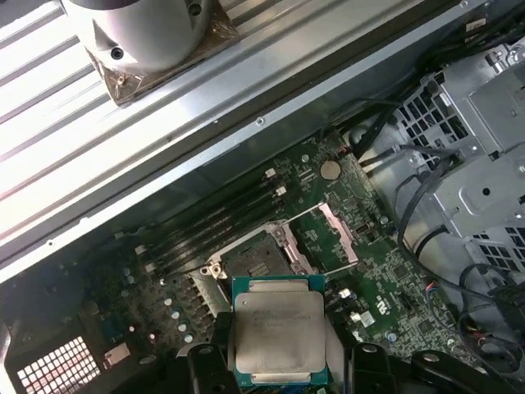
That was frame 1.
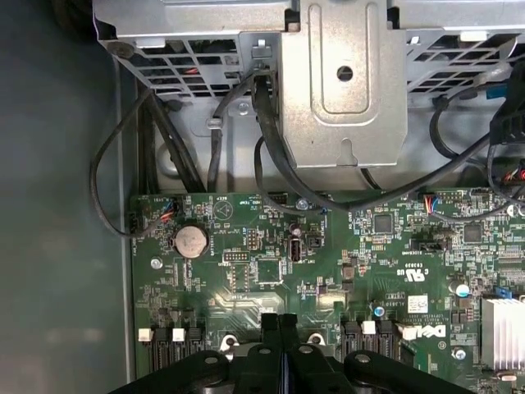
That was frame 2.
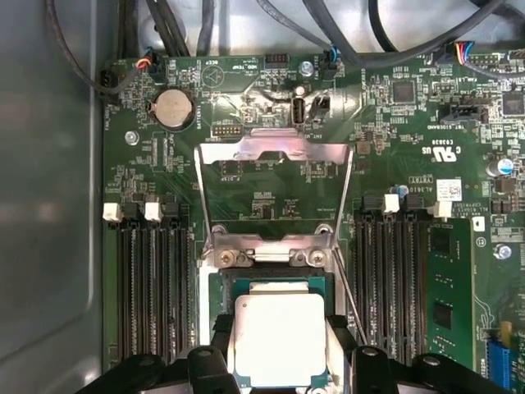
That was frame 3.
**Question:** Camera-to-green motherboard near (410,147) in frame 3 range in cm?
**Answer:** 17.2 centimetres

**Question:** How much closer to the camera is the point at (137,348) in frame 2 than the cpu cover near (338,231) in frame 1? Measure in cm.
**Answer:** 11.9 centimetres

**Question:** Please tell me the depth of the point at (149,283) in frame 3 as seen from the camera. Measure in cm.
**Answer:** 17.0 centimetres

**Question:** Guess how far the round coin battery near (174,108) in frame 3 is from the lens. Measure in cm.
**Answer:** 16.9 centimetres

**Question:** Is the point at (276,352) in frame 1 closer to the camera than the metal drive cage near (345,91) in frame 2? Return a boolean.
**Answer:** False

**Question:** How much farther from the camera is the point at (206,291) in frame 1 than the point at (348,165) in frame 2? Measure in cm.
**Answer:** 19.8 centimetres

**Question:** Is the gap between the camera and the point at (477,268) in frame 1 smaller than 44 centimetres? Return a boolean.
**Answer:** True

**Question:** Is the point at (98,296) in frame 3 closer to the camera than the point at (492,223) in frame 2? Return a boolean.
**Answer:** True

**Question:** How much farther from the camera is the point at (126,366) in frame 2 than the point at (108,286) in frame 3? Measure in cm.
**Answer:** 3.3 centimetres

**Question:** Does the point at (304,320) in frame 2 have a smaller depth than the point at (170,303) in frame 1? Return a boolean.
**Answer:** True

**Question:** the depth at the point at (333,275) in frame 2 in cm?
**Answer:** 20.9 centimetres

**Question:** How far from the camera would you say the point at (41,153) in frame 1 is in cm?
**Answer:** 36.6 centimetres

